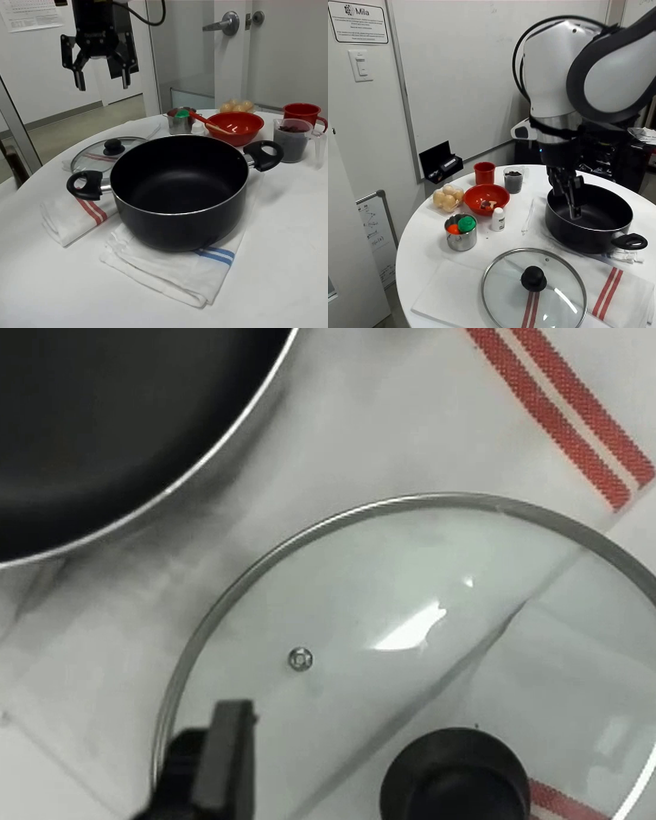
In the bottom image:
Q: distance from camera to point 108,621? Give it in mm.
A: 378
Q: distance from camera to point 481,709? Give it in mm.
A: 379
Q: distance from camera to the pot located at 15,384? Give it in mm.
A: 371
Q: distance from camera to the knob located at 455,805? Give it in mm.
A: 325
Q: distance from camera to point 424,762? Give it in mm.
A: 344
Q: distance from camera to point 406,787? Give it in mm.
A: 339
